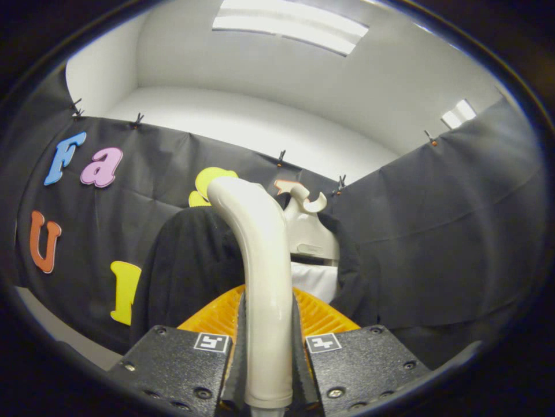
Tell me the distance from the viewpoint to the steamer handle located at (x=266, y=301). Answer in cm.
9.8 cm
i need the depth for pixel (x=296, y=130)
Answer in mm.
1807 mm
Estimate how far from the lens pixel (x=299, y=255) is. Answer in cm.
25.2 cm
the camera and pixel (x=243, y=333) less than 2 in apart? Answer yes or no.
no
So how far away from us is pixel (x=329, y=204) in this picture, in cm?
96.6 cm
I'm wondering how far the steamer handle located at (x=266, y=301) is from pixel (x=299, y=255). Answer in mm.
159 mm
